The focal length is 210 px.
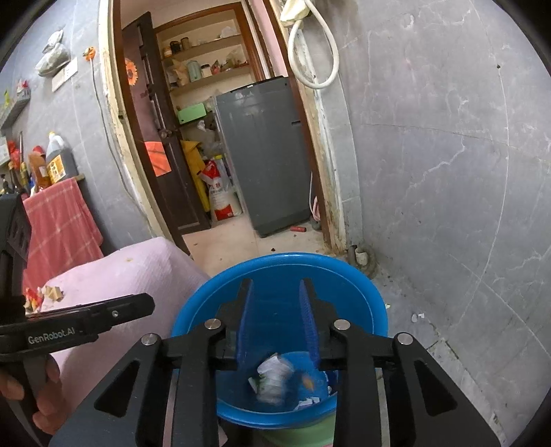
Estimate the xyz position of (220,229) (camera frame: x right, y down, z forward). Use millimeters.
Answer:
(-394, -4, 1545)

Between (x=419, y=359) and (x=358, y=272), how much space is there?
9.10 inches

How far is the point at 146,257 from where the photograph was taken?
28.6 centimetres

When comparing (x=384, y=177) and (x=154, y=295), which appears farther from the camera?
(x=384, y=177)

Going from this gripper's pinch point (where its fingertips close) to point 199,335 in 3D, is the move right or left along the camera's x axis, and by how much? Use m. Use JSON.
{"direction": "left", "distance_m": 0.029}

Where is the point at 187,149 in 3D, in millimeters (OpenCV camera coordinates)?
(-652, -611, 1438)

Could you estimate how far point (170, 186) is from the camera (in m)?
1.427

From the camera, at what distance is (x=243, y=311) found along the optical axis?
3.46 inches

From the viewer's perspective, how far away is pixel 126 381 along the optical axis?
4.5 centimetres

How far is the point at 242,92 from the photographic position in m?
0.893

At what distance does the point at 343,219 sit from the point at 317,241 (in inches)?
9.92

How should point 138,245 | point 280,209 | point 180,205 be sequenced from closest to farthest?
1. point 138,245
2. point 280,209
3. point 180,205

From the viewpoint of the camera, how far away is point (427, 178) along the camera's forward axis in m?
0.416

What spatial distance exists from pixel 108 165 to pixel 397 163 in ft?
3.241

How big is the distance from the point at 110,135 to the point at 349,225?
104.4 cm

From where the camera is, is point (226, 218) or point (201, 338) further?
point (226, 218)

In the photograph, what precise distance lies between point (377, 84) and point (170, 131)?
4.454ft

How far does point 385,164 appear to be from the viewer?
1.911ft

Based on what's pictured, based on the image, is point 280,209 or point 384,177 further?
point 280,209

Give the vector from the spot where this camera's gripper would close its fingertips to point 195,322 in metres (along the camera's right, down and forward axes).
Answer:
(-0.111, 0.095, 0.136)

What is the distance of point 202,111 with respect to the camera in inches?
59.49

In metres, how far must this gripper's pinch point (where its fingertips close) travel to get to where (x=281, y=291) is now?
0.245

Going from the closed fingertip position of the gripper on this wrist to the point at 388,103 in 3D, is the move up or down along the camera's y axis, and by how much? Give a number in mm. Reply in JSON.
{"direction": "up", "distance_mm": 383}

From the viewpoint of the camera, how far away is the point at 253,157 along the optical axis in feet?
3.438

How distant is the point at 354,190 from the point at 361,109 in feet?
1.098

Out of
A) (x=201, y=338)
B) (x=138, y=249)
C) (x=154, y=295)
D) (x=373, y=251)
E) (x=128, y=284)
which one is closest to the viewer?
(x=201, y=338)

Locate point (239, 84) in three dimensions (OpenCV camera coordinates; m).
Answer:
(-0.314, -1.368, 1.631)
